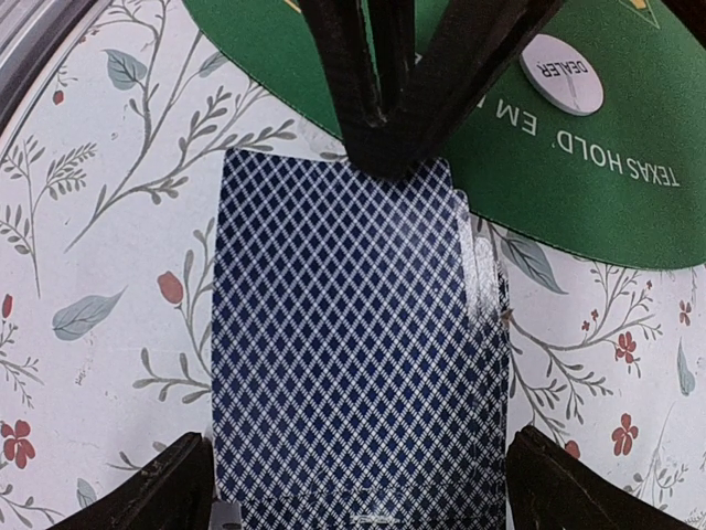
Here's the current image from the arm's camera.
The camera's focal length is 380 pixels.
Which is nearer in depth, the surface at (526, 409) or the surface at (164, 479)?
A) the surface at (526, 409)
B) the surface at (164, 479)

B

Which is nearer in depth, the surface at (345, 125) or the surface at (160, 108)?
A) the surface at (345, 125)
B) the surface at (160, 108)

A

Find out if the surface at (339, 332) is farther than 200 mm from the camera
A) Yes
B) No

B

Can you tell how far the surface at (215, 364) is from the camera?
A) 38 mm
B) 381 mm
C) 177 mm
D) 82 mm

D

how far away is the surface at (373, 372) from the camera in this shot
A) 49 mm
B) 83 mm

B

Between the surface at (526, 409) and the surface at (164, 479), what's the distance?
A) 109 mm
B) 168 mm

A

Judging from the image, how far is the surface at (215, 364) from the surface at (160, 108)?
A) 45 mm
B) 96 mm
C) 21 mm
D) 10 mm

B

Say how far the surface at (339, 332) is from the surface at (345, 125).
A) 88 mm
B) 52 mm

B

